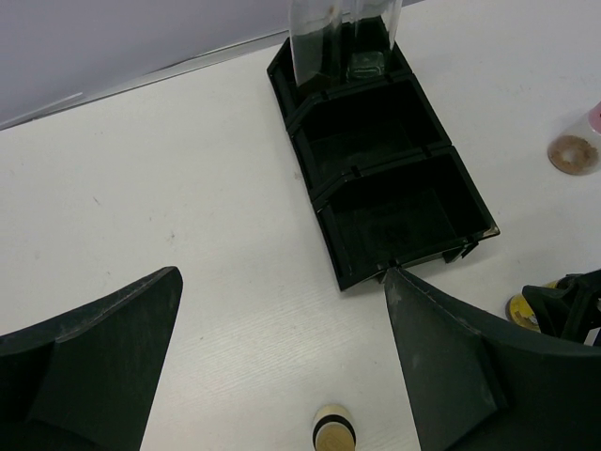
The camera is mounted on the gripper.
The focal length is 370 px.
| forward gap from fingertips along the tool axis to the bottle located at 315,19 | 36 cm |
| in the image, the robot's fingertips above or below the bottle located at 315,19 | below |
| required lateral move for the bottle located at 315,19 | right |
